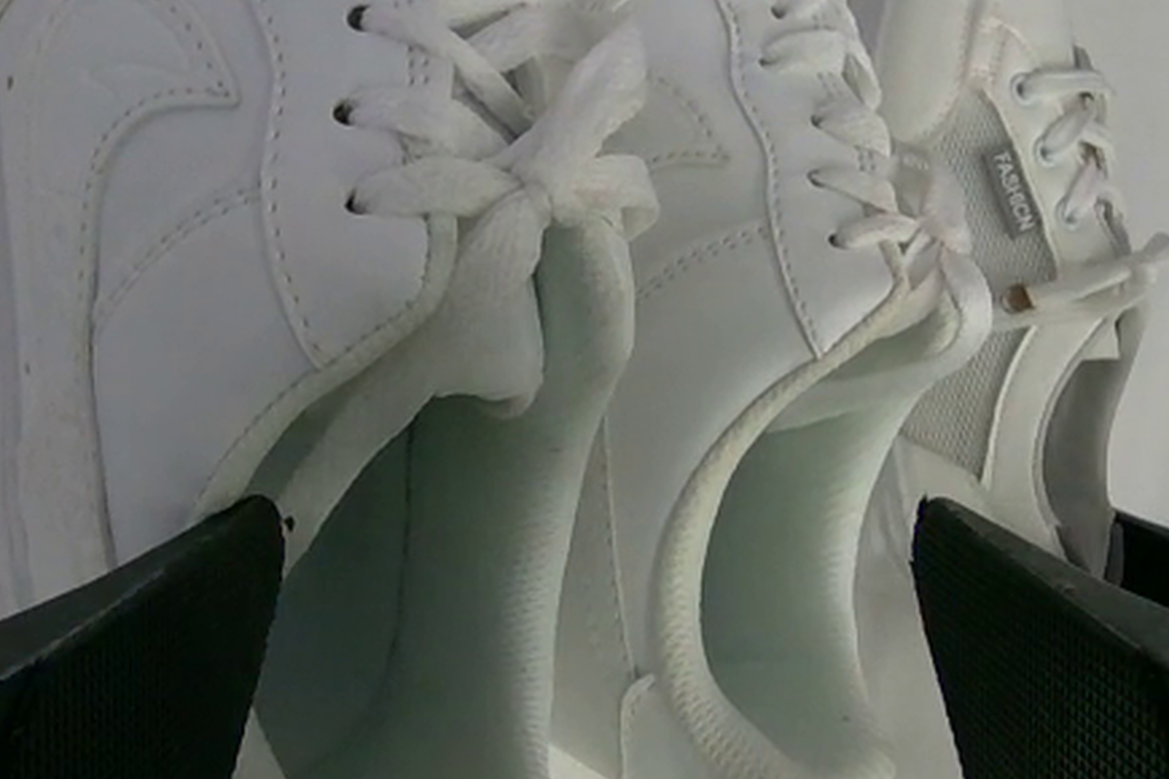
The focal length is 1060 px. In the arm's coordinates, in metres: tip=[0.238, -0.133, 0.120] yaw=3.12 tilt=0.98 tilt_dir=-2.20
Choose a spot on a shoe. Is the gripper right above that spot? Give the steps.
Shoe: at (286, 98)
Where the gripper would land: (507, 504)
Gap right in the image ≈ -0.036 m
Gap up in the image ≈ 0.057 m
Image right, in the arm's axes = (cos(yaw), sin(yaw)) = (cos(3.12), sin(3.12)) = (-1.000, 0.022)
Image up, in the arm's axes = (-sin(yaw), cos(yaw)) = (-0.022, -1.000)
Move = gap right × image right + gap up × image up = -0.036 × (-1.000, 0.022) + 0.057 × (-0.022, -1.000) = (0.035, -0.058) m
Goal = tip + move = (0.238, -0.133) + (0.035, -0.058) = (0.273, -0.191) m
Length of the move = √(0.035² + (-0.058)²) = 0.068 m
Lined up (within 0.02 m)? 0.068 ≥ 0.02, so no
